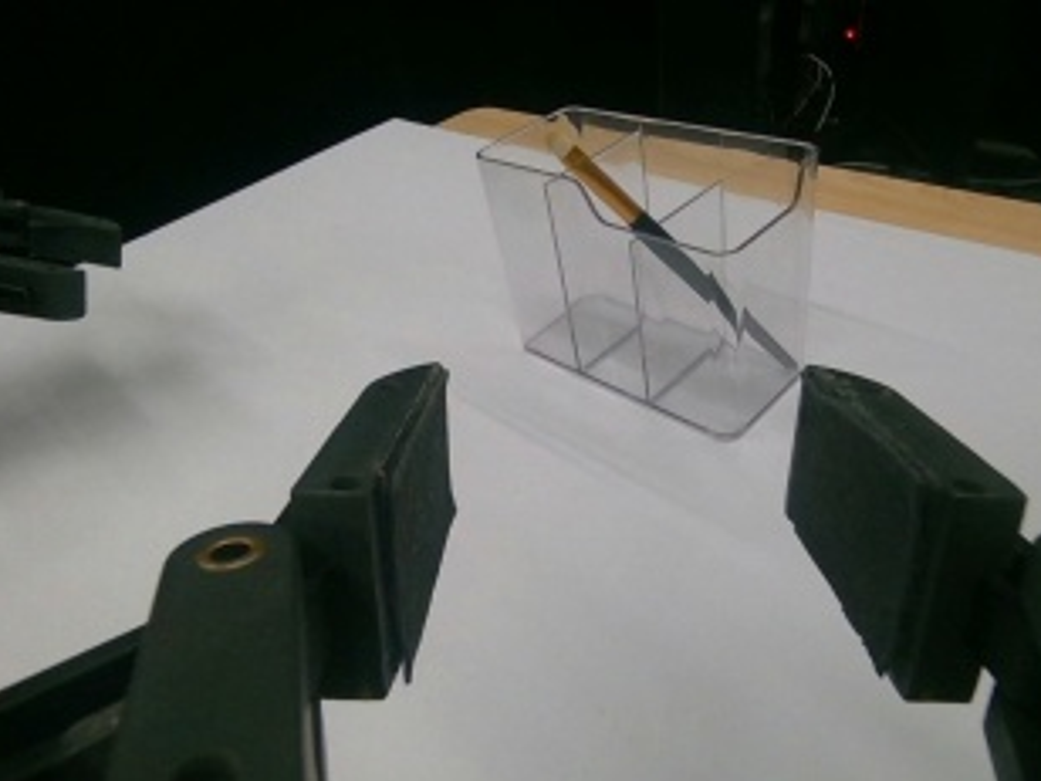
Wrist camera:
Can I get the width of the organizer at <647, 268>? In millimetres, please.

That'd be about 132 mm.

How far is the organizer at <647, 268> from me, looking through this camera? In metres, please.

Roughly 0.271 m from the viewpoint.

